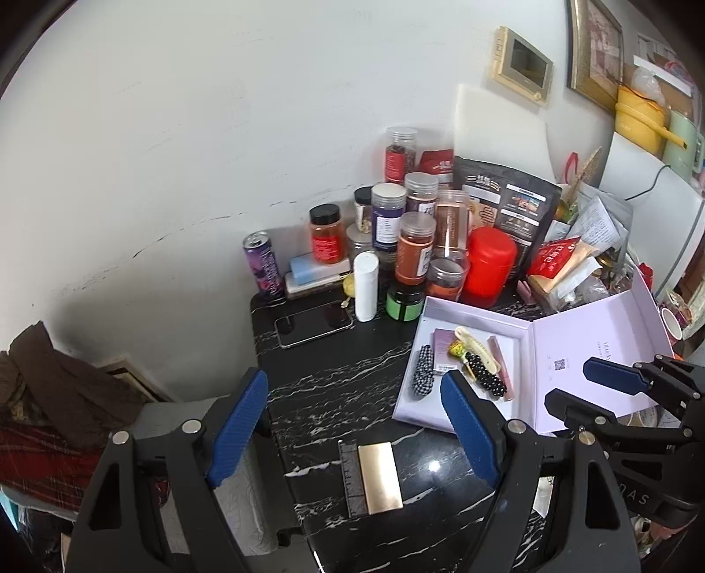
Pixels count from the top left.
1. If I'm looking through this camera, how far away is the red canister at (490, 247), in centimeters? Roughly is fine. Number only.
44
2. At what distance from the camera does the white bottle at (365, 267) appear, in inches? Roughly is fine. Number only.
17
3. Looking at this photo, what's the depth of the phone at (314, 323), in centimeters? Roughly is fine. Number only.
52
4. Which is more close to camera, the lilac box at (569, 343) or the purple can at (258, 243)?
lilac box
